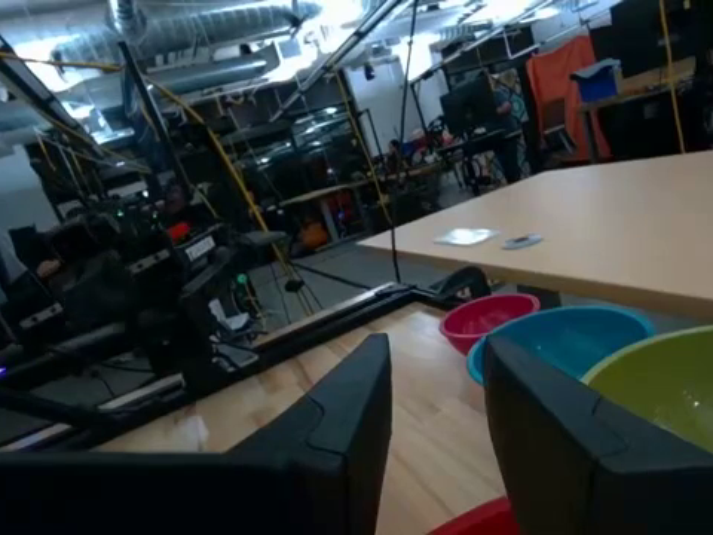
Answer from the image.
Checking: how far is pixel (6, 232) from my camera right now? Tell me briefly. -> 15.6 ft.
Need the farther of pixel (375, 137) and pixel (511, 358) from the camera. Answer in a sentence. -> Pixel (375, 137) is the farther one.
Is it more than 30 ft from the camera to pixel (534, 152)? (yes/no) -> no
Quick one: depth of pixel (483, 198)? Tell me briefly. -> 4.8 ft.
